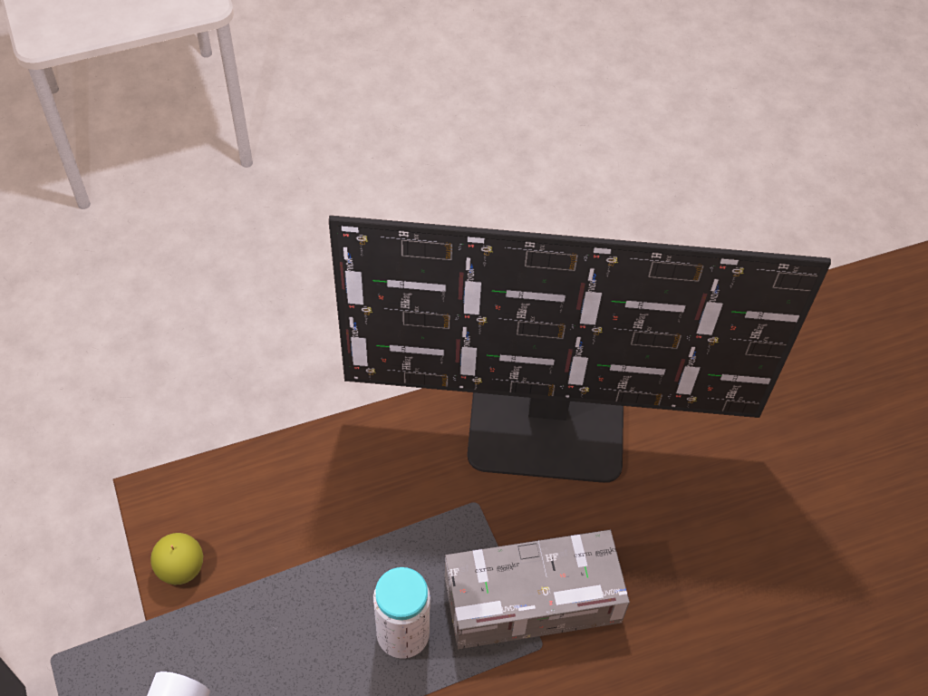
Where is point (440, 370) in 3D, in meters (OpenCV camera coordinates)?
(-0.031, 0.030, 1.678)

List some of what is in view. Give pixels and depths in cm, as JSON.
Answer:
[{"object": "jar", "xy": [401, 613], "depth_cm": 147.3}, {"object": "monitor", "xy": [564, 332], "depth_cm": 157.6}]

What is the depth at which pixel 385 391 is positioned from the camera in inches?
101.15

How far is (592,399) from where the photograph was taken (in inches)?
67.24

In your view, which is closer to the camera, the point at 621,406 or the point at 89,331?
the point at 621,406

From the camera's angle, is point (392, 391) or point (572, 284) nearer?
point (572, 284)

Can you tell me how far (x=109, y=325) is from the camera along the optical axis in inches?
103.86

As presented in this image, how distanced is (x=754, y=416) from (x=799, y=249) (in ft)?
3.917

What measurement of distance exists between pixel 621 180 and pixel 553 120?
0.240 metres

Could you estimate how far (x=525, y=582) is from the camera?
1.578 meters

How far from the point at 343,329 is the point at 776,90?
1838 millimetres

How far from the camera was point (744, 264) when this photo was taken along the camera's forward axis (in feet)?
4.684

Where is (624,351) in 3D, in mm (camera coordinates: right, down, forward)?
(208, 4, 1601)

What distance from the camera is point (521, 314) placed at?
155.2cm

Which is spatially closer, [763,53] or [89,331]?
[89,331]

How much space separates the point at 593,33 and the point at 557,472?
1741 millimetres

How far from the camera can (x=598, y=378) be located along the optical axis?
1.661m

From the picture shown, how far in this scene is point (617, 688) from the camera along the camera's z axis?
1.583 m
